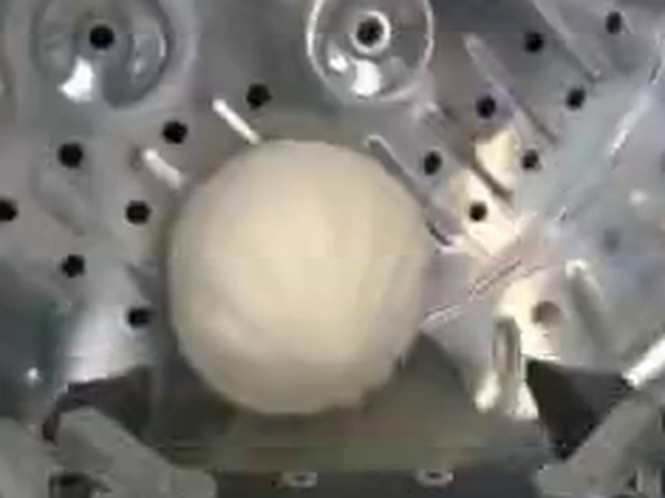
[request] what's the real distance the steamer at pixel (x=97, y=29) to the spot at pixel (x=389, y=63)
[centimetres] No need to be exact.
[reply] 8 cm
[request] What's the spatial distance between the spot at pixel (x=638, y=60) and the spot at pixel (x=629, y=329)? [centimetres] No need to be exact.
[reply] 9 cm
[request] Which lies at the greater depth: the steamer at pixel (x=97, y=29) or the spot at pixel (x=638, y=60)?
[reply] the spot at pixel (x=638, y=60)
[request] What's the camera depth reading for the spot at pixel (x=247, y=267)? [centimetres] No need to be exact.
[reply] 23 cm
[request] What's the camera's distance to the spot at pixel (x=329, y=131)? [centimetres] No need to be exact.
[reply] 25 cm
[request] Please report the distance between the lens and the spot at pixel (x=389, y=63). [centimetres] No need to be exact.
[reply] 25 cm
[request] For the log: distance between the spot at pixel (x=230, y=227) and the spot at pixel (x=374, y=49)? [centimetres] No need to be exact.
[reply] 6 cm
